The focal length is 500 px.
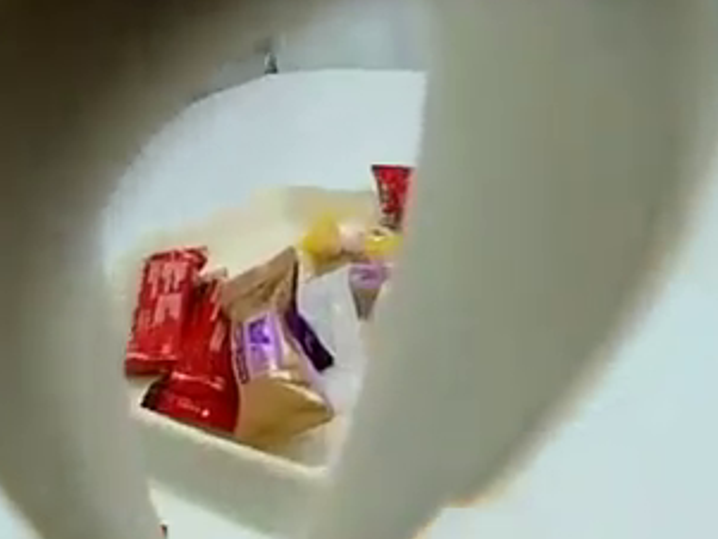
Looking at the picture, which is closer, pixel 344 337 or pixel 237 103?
pixel 344 337

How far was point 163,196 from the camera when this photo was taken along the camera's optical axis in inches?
17.76

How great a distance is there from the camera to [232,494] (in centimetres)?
17.0

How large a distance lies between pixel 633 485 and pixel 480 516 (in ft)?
0.21

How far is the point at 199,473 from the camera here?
178 mm

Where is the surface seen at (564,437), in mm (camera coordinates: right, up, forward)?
(87, -65, 187)

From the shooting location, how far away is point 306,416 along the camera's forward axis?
0.540ft

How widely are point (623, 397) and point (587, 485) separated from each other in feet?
0.18

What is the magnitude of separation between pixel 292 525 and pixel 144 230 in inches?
11.89

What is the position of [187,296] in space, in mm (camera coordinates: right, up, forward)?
(-82, -13, 232)

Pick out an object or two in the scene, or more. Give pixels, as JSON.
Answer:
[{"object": "container", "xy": [232, 447]}]

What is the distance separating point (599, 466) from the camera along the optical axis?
0.17 meters

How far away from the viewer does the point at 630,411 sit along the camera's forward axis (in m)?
0.19

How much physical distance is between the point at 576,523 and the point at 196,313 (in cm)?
18.4

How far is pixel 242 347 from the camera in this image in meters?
0.18

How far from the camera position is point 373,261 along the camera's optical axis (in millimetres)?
250

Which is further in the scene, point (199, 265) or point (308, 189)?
point (308, 189)

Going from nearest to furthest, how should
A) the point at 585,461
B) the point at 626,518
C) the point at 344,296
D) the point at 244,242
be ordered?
1. the point at 626,518
2. the point at 585,461
3. the point at 344,296
4. the point at 244,242
